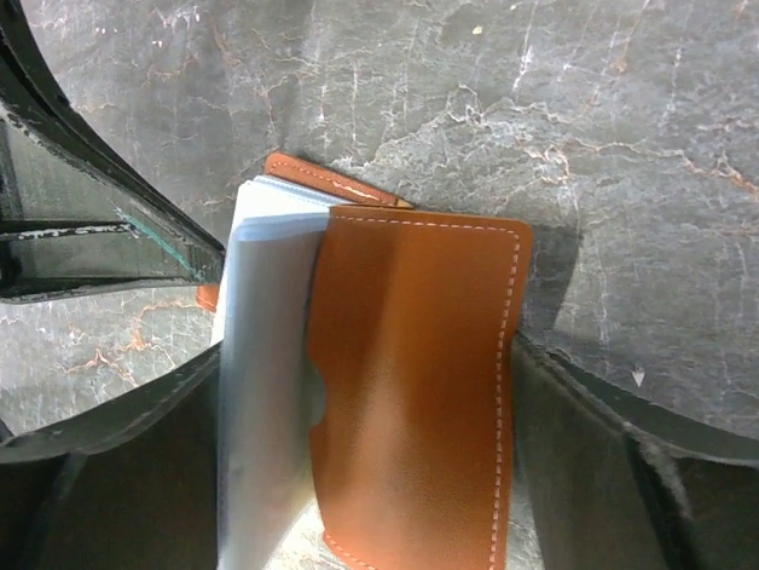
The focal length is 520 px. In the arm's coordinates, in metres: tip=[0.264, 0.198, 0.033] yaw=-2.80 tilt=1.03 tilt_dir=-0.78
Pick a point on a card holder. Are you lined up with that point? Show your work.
Card holder: at (419, 272)
Where the gripper would land if lowered vertically: (378, 340)
Error right in the picture ~ 0.012 m
Error up in the picture ~ 0.019 m
Picture right, in the arm's axes = (cos(yaw), sin(yaw)) = (cos(-2.80), sin(-2.80)) = (-0.942, -0.335)
Picture up, in the arm's axes = (-sin(yaw), cos(yaw)) = (0.335, -0.942)
Move = error right * picture right + error up * picture up = 0.012 * (-0.942, -0.335) + 0.019 * (0.335, -0.942) = (-0.005, -0.022) m
Target = tip + move = (0.264, 0.198) + (-0.005, -0.022) = (0.259, 0.176) m
Distance to move = sqrt((-0.005)**2 + (-0.022)**2) = 0.023 m
Lined up (within 0.02 m)? 0.023 >= 0.02, so no
